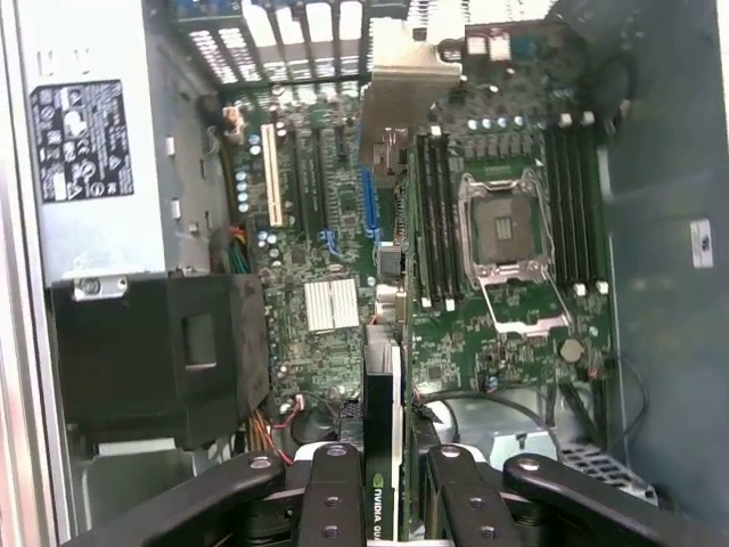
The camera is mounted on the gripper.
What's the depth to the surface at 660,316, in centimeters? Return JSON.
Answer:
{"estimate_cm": 33.7}
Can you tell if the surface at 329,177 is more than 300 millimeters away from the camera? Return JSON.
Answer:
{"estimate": true}
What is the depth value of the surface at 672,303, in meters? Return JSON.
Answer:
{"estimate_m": 0.324}
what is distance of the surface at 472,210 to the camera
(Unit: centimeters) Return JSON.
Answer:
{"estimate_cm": 39.5}
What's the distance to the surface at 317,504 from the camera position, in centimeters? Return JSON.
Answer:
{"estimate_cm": 8.2}
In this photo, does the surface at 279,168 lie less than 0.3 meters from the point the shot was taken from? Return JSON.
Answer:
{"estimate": false}
